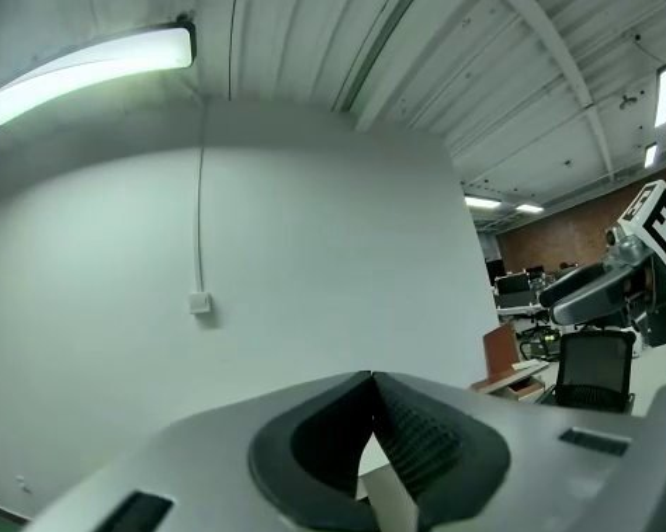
Input: Say which is nearer to the lens: point (531, 302) or point (363, 302).
Output: Point (363, 302).
Input: how far apart point (516, 225) and point (531, 302)
Use meters. Round it.
Output: 3.5m.
Input: From where this photo was taken, how far away is point (500, 348) in meters? Round it.
Output: 1.4m.
Input: Looking at this photo, is point (516, 225) or point (235, 117) farther from where the picture was taken?
Output: Point (516, 225).
